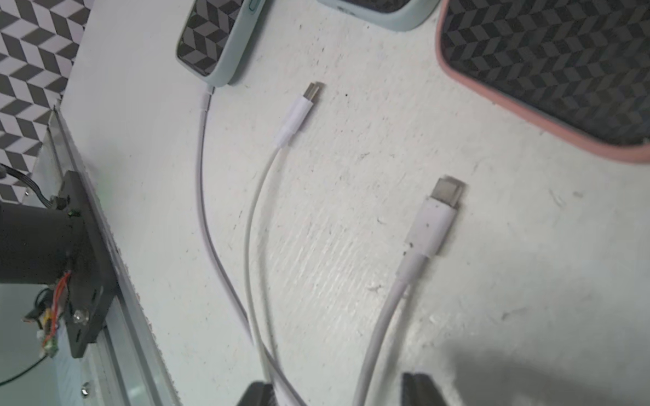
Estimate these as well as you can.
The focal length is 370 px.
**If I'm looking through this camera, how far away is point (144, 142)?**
It's roughly 10.5 inches from the lens.

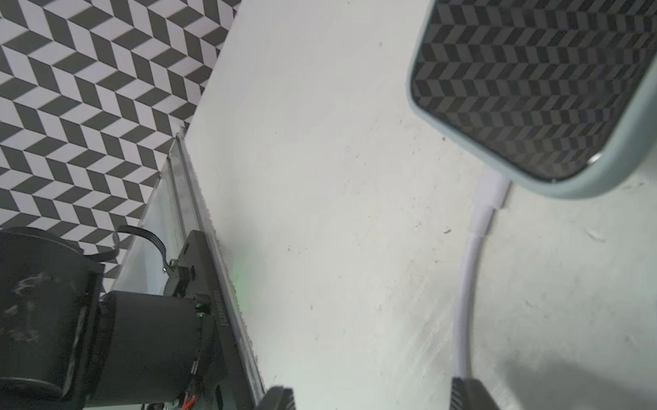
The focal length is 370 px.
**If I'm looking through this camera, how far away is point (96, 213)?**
It's roughly 18.6 inches from the lens.

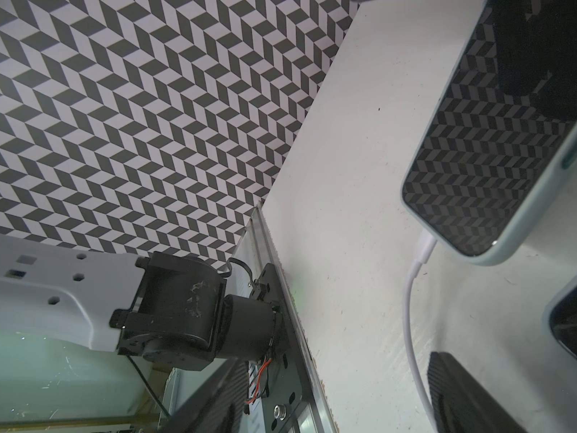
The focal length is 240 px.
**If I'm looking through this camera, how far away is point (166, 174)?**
It's roughly 18.2 inches from the lens.

